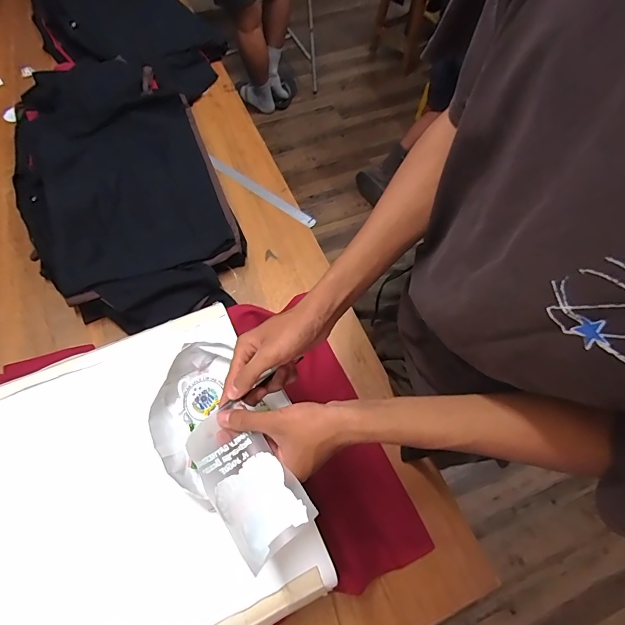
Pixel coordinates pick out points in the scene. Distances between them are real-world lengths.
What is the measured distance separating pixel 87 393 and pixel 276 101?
2.046m

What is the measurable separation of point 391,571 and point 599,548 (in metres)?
1.165

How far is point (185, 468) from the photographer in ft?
1.569

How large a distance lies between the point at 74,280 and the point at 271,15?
1.739 m

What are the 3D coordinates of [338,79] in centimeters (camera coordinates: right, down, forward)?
(15.2, -140.7, 232.6)

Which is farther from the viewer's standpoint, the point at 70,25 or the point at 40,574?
the point at 70,25

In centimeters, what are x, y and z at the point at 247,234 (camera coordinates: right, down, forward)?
(-14.3, -17.2, 84.6)

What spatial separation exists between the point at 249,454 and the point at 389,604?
38.5 centimetres

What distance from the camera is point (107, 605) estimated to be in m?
0.434

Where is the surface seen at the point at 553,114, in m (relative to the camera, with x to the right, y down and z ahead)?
(0.151, -0.124, 0.245)

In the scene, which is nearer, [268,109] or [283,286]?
[283,286]

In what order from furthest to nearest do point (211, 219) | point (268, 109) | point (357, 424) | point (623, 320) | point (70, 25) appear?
1. point (268, 109)
2. point (70, 25)
3. point (211, 219)
4. point (357, 424)
5. point (623, 320)

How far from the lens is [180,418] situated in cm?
50.5

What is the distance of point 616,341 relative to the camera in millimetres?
227

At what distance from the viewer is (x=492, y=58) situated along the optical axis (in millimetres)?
292

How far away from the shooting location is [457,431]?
1.202 feet

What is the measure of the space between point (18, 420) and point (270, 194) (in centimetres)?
64.6

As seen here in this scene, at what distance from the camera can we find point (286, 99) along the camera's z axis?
84.99 inches

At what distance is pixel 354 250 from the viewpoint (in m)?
0.424

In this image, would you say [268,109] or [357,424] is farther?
[268,109]

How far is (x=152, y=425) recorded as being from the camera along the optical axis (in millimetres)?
478

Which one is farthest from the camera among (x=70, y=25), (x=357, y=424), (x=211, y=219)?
(x=70, y=25)

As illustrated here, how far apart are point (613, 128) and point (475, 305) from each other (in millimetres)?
152
